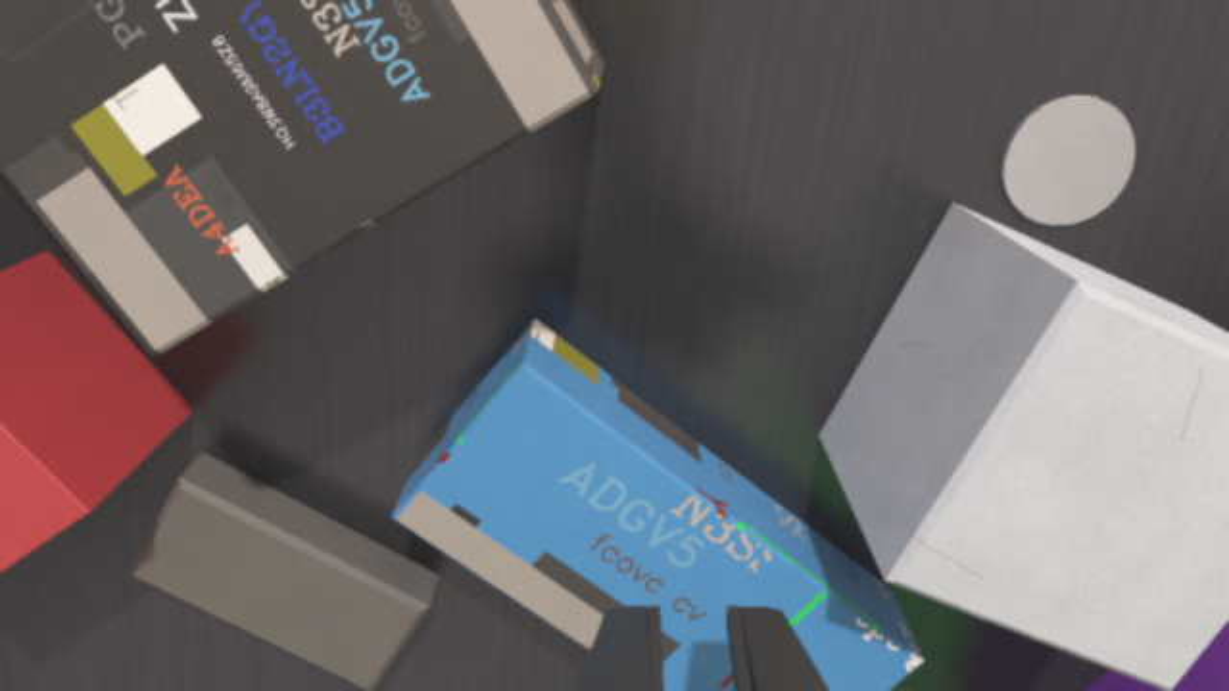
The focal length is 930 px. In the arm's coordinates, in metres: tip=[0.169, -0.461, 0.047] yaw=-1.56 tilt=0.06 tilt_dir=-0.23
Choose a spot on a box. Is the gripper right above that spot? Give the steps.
Box: pixel (636, 526)
Where the gripper would land: (682, 523)
Gap right in the image ≈ -0.009 m
Gap up in the image ≈ -0.001 m
Image right, in the arm's axes = (cos(yaw), sin(yaw)) = (cos(-1.56), sin(-1.56)) = (0.011, -1.000)
Image up, in the arm's axes = (-sin(yaw), cos(yaw)) = (1.000, 0.011)
Move = gap right * image right + gap up * image up = -0.009 * (0.011, -1.000) + (-0.001) * (1.000, 0.011) = (-0.001, 0.009) m
New position = tip + move = (0.169, -0.461) + (-0.001, 0.009) = (0.168, -0.452) m
Distance to move = sqrt((-0.001)^2 + 0.009^2) = 0.009 m
Lined up (within 0.02 m)? 0.009 < 0.02, so yes
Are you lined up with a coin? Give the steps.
Coin: pixel (1068, 160)
Where the gripper would land: (682, 523)
Gap right in the image ≈ 0.076 m
Gap up in the image ≈ 0.066 m
Image right, in the arm's axes = (cos(yaw), sin(yaw)) = (cos(-1.56), sin(-1.56)) = (0.011, -1.000)
Image up, in the arm's axes = (-sin(yaw), cos(yaw)) = (1.000, 0.011)
Move = gap right * image right + gap up * image up = 0.076 * (0.011, -1.000) + 0.066 * (1.000, 0.011) = (0.067, -0.075) m
New position = tip + move = (0.169, -0.461) + (0.067, -0.075) = (0.236, -0.536) m
Distance to move = sqrt(0.067^2 + (-0.075)^2) = 0.101 m
Lined up (within 0.02 m)? 0.101 >= 0.02, so no
